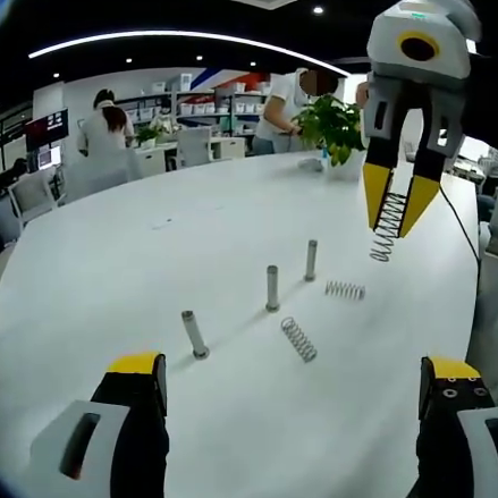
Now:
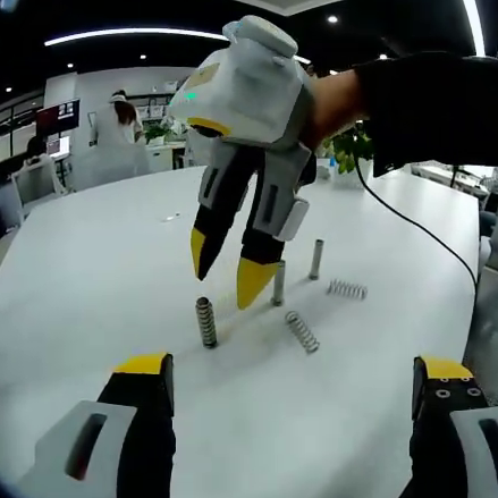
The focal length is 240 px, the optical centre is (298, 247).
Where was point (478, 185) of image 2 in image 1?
[473, 169]
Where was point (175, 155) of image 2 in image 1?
[167, 157]
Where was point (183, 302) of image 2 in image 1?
[175, 311]
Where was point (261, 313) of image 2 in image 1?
[255, 321]
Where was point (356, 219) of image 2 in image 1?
[352, 214]
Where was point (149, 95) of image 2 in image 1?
[137, 98]
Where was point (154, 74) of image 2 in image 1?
[141, 76]
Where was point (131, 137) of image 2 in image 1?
[121, 142]
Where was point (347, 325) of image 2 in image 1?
[345, 328]
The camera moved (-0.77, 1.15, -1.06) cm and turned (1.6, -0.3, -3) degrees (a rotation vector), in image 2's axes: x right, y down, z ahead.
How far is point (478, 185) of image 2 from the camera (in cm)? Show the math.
In image 1: (473, 169)
Lens distortion: too large to triangulate
Estimated depth ≈ 251.3 cm
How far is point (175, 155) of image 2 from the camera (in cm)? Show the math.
In image 1: (167, 157)
Lens distortion: too large to triangulate
Estimated depth ≈ 256.4 cm
